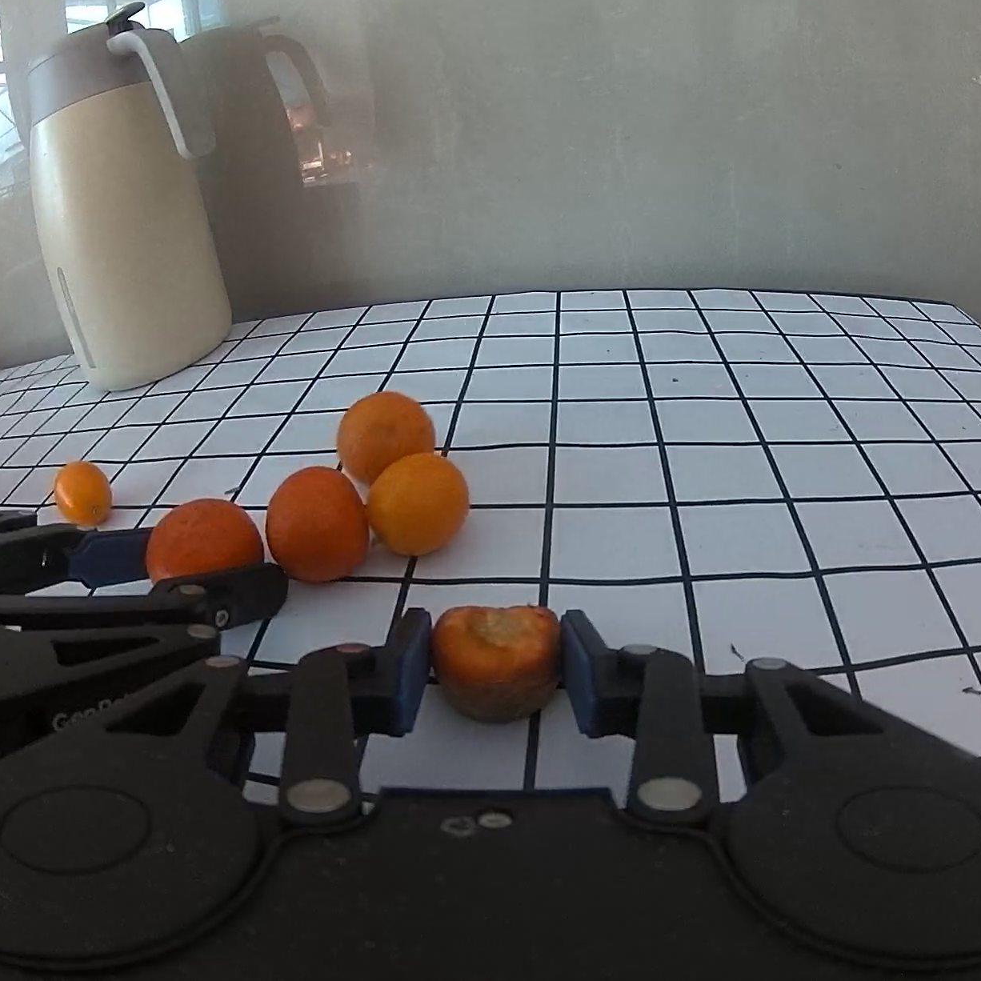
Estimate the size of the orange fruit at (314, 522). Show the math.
Actual size ≈ 3.8 cm
Edges: (302, 469), (329, 581)
Size in pixels = √((329 - 302)² + (581 - 469)²) = 115 px
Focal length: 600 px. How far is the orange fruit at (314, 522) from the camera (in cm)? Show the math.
Depth = focal length · actual size / size in pixels = 600 · 3.8 / 115 = 19.8 cm
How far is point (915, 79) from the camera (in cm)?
29.4
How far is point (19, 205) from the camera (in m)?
0.425
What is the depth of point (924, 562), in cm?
17.6
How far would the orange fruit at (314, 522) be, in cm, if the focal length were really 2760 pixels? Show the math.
Depth = focal length · actual size / size in pixels = 2760 · 3.8 / 115 = 91.2 cm
